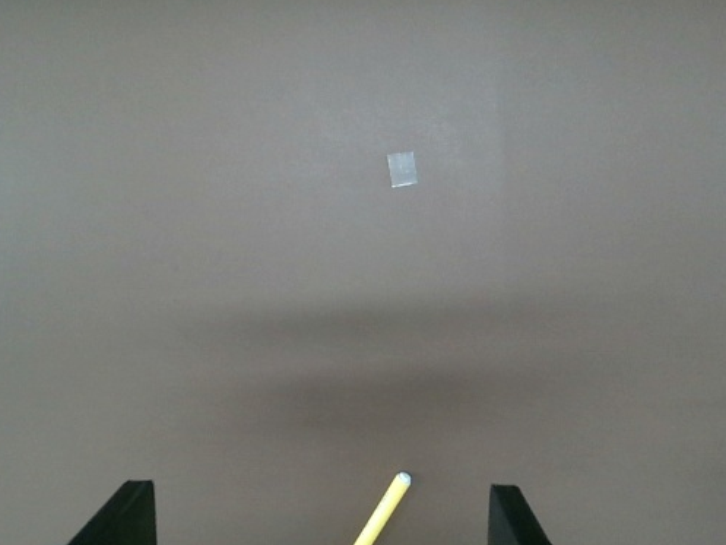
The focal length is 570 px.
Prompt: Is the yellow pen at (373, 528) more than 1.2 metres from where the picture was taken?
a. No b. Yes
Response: a. No

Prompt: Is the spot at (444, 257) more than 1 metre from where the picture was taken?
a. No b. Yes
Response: a. No

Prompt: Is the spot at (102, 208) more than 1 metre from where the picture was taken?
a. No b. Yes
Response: a. No

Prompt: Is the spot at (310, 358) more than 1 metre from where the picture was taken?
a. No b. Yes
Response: a. No

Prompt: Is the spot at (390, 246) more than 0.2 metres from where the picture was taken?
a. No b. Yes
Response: b. Yes

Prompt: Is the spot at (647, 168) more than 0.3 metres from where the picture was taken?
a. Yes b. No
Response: a. Yes

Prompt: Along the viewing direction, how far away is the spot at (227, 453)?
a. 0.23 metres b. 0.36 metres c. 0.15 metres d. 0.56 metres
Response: d. 0.56 metres

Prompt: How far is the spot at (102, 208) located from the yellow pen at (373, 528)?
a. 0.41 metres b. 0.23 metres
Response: a. 0.41 metres

